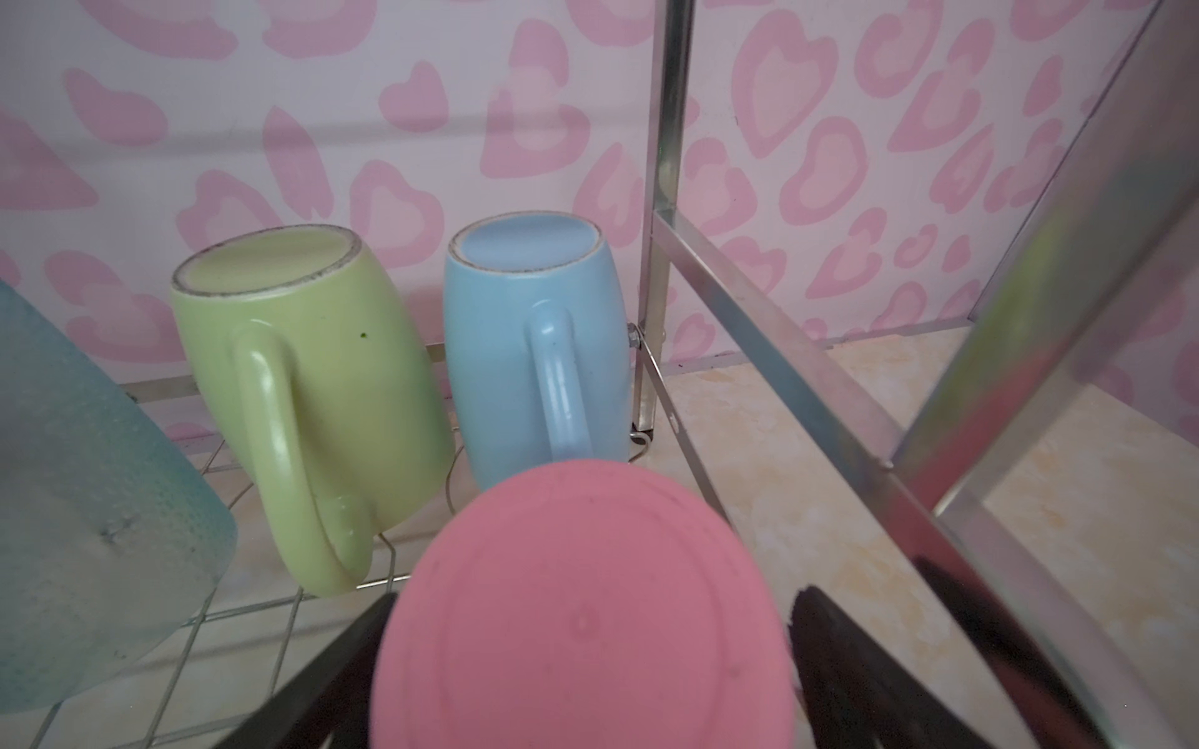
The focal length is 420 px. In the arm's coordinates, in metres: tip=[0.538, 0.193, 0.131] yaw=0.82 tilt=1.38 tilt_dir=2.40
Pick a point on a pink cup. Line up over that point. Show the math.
Pink cup: pixel (584, 616)
Spot straight below the gripper: (591, 616)
Error right in the image ≈ 0.000 m
Error up in the image ≈ -0.016 m
Image right, in the arm's axes = (cos(yaw), sin(yaw)) = (cos(0.82), sin(0.82)) = (0.682, 0.731)
Image up, in the arm's axes = (-sin(yaw), cos(yaw)) = (-0.731, 0.682)
Move = error right × image right + error up × image up = 0.000 × (0.682, 0.731) + (-0.016) × (-0.731, 0.682) = (0.012, -0.011) m
Goal = tip + move = (0.538, 0.193) + (0.012, -0.011) = (0.550, 0.182) m
Length of the move = √(0.012² + (-0.011)²) = 0.016 m
Lined up already (within 0.02 m)? 0.016 < 0.02, so yes
